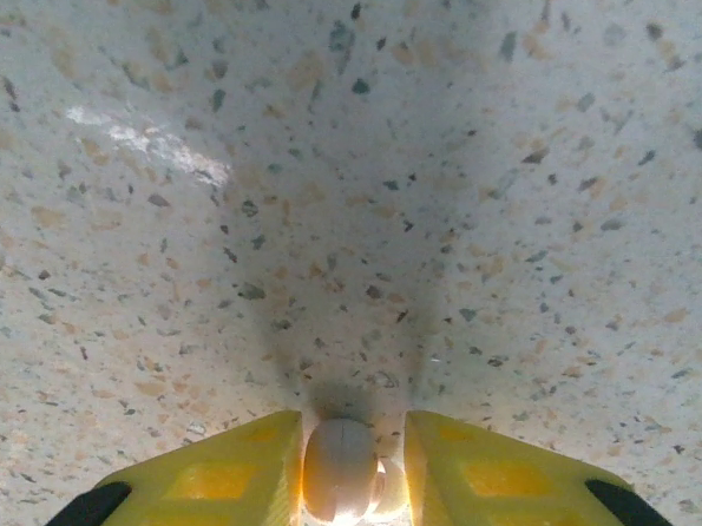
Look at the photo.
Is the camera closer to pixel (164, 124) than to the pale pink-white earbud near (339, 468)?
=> Yep.
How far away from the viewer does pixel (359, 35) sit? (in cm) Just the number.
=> 5.7
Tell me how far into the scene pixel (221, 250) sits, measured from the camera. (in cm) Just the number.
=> 7.3
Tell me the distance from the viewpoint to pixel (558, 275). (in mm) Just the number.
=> 74
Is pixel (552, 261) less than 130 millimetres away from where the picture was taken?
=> Yep.
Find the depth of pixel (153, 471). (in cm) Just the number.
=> 6.7
